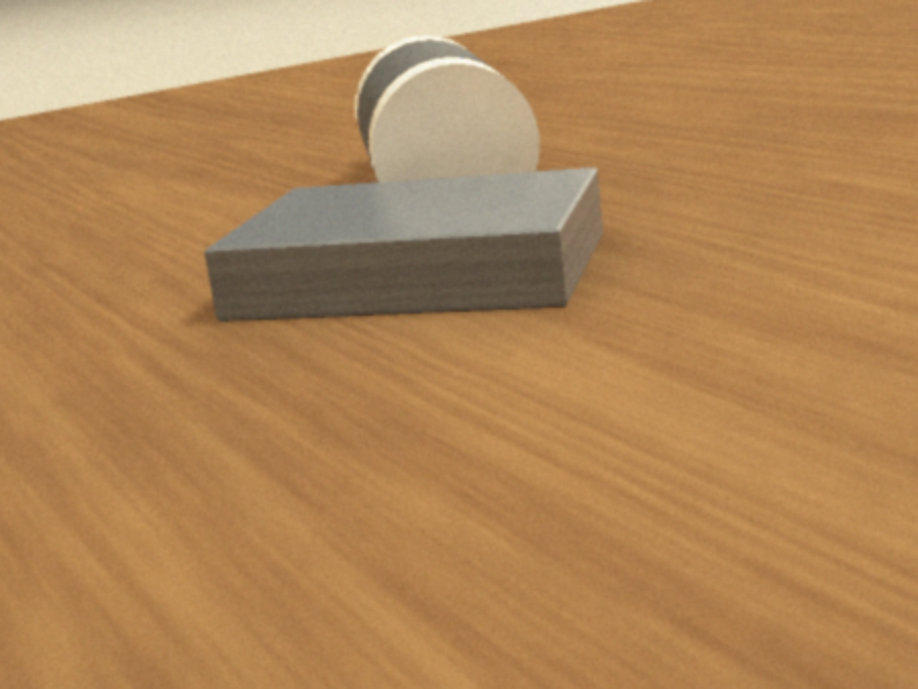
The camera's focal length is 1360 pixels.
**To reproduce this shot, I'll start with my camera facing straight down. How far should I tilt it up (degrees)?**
71°

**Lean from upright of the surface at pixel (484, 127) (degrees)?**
0°

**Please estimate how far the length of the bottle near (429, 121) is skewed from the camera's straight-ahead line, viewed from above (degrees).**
5°

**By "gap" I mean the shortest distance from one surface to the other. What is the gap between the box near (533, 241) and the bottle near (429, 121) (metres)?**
0.006 meters

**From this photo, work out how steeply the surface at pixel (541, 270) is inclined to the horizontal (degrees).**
90°

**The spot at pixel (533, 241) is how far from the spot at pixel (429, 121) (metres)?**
0.098 meters

